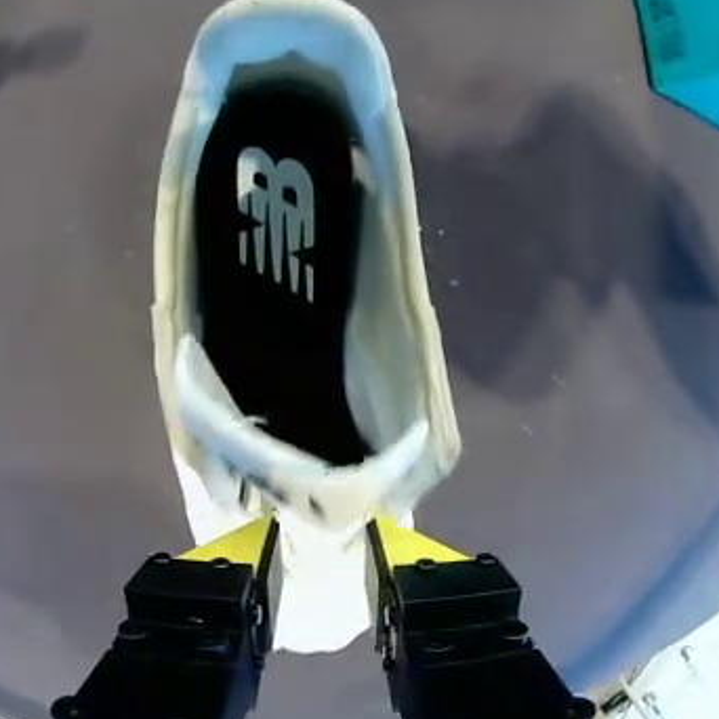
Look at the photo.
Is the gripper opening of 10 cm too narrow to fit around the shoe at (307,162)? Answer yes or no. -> no
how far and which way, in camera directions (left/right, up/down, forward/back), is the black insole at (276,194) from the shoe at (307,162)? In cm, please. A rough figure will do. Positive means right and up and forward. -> (-1, -1, +0)
